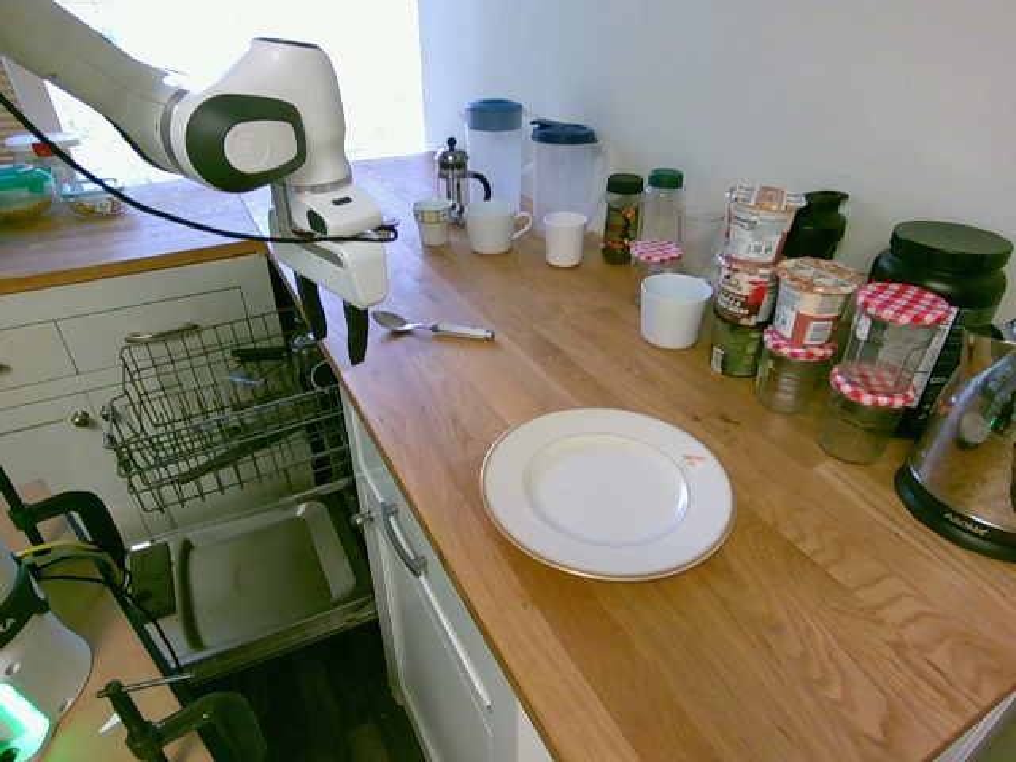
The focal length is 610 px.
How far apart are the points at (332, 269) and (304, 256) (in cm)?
6.4
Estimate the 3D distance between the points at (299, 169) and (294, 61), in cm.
9.6
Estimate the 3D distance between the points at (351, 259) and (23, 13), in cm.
30.7
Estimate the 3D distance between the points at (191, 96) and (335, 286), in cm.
22.4
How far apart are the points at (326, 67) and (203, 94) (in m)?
0.121
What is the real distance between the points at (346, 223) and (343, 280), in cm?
6.9
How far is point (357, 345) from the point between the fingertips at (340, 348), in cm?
5.9
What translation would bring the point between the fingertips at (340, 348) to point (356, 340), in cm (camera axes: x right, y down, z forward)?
3.4, -0.7, -5.4
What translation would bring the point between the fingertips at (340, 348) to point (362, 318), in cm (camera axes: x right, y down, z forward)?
4.5, -3.2, -6.7
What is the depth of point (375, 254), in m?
0.654
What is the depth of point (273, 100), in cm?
56.3
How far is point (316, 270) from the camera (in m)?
0.708
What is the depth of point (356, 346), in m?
0.740
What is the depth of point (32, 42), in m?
0.496
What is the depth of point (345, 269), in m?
0.658
